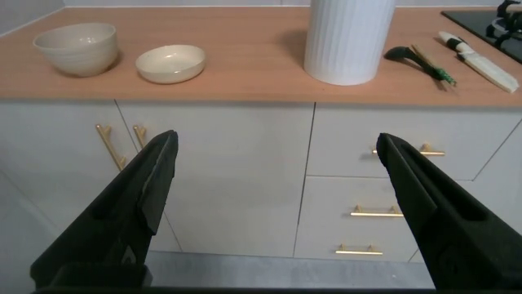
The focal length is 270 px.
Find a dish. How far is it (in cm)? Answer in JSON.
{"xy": [170, 63], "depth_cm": 51.8}
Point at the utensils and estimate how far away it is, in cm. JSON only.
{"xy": [424, 63], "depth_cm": 48.8}
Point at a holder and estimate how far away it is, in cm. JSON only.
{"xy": [347, 41], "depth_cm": 40.4}
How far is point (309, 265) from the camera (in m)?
0.896
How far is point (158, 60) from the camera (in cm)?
51.2
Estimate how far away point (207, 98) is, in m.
0.436
